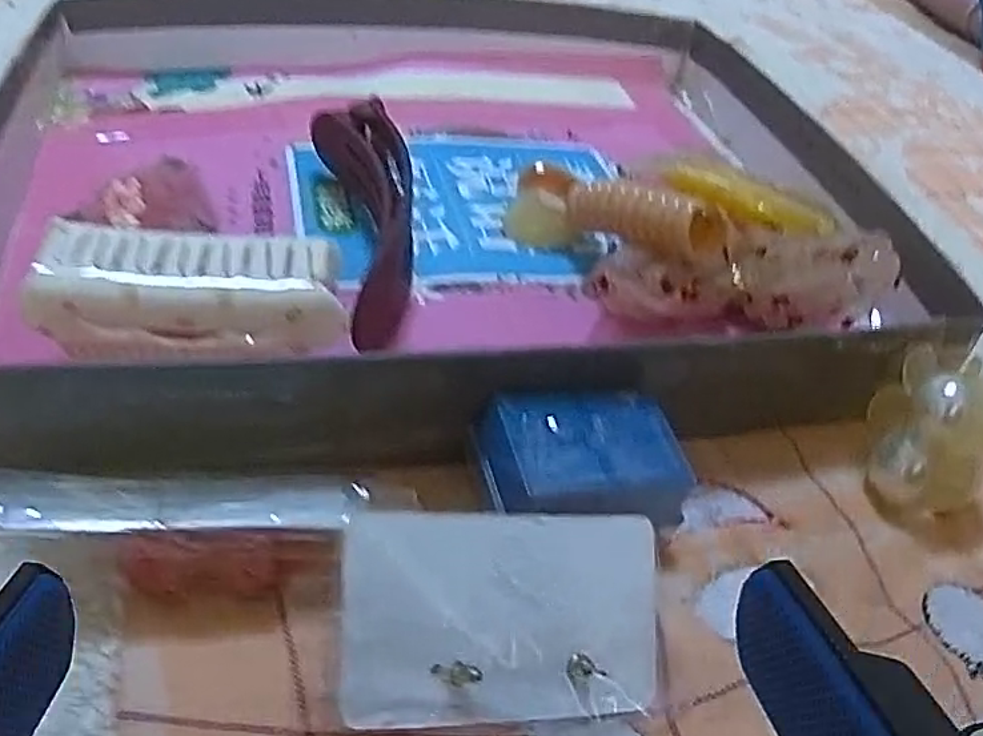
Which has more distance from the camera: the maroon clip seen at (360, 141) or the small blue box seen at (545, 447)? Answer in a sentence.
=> Out of the small blue box seen at (545, 447) and the maroon clip seen at (360, 141), the one further from the camera is the maroon clip.
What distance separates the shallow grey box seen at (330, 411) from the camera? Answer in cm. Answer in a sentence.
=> The z-distance from the camera to the shallow grey box seen at (330, 411) is 17.1 cm.
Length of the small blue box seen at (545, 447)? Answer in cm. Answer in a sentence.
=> At full length, the small blue box seen at (545, 447) measures close to 4.8 cm.
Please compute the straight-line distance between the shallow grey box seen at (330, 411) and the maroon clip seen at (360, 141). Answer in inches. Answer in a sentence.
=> The Euclidean distance from the shallow grey box seen at (330, 411) to the maroon clip seen at (360, 141) measures 4.4 in.
